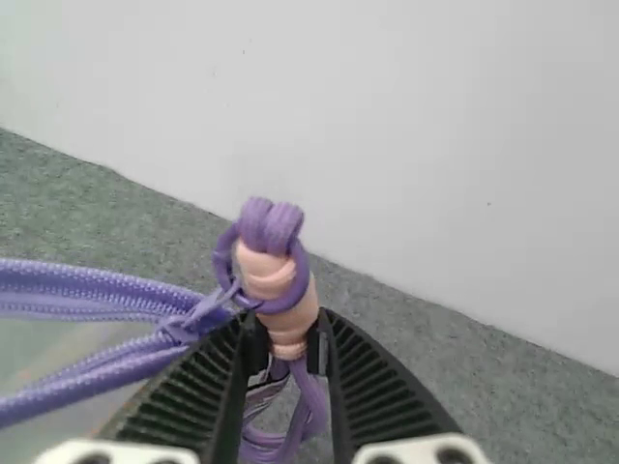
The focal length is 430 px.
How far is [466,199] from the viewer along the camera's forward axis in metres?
0.421

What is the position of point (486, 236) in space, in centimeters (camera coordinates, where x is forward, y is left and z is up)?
(43.5, -16.8, -0.3)

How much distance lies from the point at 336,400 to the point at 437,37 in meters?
0.347

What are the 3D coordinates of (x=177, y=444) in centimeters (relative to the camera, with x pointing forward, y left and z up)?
(7.8, 2.5, -3.8)

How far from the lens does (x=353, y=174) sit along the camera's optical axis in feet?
1.432

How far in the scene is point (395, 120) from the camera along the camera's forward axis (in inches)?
15.81

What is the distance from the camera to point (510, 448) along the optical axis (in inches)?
14.21

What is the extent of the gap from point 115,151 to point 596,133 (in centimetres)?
47.7

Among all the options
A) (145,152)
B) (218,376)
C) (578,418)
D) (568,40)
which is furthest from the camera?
(145,152)

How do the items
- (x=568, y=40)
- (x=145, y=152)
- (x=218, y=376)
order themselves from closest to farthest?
(x=218, y=376) → (x=568, y=40) → (x=145, y=152)

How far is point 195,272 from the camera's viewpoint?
416 mm

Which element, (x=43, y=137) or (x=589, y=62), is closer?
(x=589, y=62)

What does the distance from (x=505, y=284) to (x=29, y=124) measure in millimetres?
557

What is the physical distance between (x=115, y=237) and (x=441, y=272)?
333 mm

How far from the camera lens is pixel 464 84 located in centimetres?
37.4

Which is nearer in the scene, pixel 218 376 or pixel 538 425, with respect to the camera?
pixel 218 376

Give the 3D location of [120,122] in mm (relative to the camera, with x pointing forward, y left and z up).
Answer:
(471, 213, 119)

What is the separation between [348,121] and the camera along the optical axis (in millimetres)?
412

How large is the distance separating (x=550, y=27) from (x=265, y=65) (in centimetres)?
24.0

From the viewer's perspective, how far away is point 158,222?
0.455m

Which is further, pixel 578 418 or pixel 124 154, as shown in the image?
pixel 124 154

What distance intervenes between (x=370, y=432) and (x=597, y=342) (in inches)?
19.10

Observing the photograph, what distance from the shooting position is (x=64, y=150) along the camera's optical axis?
0.506 metres
